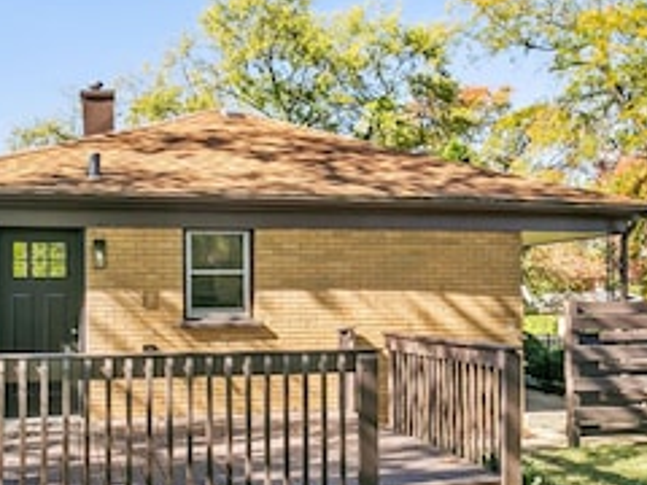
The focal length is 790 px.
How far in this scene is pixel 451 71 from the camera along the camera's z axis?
27.3 meters

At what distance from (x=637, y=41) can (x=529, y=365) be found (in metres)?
7.49

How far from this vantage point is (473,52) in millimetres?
22941

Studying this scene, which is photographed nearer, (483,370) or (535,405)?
(483,370)

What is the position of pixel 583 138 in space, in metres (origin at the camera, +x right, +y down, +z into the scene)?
(6.15, -2.38, 19.77)

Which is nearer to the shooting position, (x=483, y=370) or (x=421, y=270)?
(x=483, y=370)

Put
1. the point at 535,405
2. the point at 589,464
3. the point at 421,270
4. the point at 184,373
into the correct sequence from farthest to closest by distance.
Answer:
1. the point at 535,405
2. the point at 421,270
3. the point at 589,464
4. the point at 184,373

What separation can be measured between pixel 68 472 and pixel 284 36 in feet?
77.2

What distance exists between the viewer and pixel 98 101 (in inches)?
465

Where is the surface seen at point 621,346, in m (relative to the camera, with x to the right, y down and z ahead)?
(3.50, 1.27, 9.58)

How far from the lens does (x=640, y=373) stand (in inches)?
377

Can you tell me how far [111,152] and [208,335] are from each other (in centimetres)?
283

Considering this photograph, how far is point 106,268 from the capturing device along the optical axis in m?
9.03

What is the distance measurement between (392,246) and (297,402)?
7.47 ft

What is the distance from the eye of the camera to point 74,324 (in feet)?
29.7

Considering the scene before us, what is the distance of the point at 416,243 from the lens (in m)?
10.1

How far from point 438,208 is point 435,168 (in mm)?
1576

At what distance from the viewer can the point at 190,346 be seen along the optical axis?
9.14 m

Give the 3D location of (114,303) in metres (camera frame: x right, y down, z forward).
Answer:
(-2.44, 0.72, 9.02)

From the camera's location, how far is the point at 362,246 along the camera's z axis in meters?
9.92

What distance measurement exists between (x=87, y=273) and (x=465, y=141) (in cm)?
2006

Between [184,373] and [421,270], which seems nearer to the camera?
[184,373]

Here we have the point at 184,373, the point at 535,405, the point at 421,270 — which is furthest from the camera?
the point at 535,405
